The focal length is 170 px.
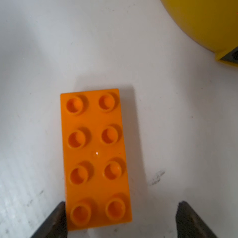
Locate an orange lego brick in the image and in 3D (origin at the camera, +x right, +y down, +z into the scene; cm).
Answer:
(97, 156), at (-1.1, 1.8, 8.6)

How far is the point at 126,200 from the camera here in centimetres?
8.5

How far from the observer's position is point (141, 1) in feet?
0.394

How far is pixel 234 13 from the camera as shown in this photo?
0.081 meters

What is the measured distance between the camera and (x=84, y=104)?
8.7 centimetres

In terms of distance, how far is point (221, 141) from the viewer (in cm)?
11.1

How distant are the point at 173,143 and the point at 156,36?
0.071m

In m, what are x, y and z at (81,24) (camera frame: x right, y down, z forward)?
(-0.026, -0.061, 0.115)

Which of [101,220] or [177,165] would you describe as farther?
[177,165]

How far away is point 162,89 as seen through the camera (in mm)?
113

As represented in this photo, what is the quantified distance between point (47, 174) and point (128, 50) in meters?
0.090

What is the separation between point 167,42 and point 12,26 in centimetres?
10.6

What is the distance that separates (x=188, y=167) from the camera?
10.8 centimetres

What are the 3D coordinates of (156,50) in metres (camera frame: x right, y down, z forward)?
(0.026, -0.044, 0.116)

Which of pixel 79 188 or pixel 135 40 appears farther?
pixel 135 40

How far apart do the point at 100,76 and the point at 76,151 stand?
5.0cm

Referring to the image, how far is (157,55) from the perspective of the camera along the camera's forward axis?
0.116 m
